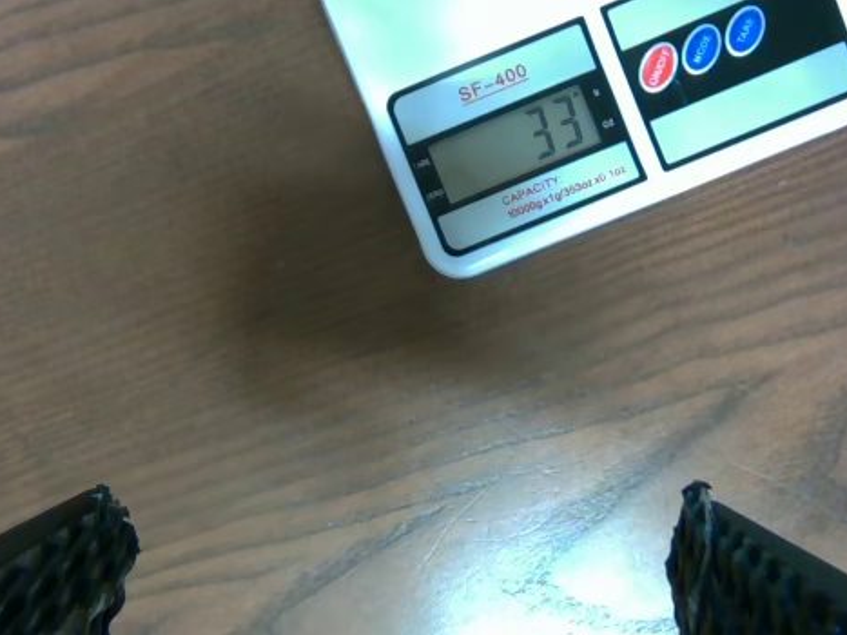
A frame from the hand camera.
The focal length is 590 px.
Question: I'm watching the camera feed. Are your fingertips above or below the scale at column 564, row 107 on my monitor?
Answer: Below.

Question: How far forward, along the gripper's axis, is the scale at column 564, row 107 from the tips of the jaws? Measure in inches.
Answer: About 5.0 inches.

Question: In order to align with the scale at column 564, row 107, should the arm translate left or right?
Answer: Right.

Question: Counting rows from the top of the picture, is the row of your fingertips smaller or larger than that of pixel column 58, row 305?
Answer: Larger.

